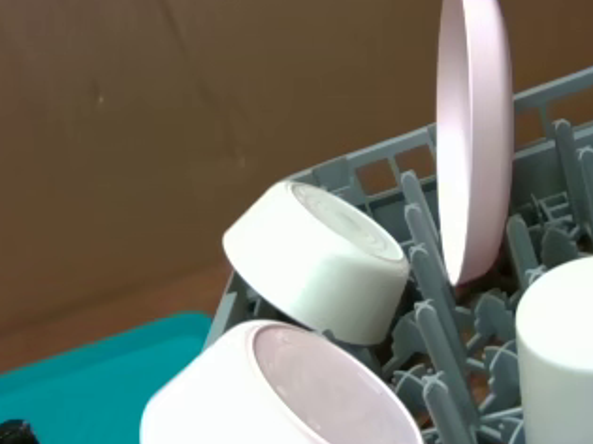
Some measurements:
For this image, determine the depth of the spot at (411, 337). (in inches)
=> ~14.7 in.
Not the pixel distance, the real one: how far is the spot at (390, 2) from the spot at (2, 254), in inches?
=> ~19.5 in.
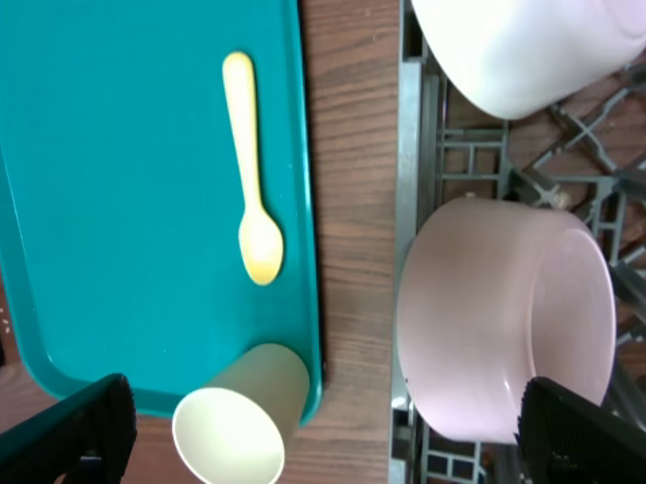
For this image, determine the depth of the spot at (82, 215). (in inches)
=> ~14.6 in.
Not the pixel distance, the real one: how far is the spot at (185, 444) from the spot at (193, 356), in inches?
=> ~3.7 in.
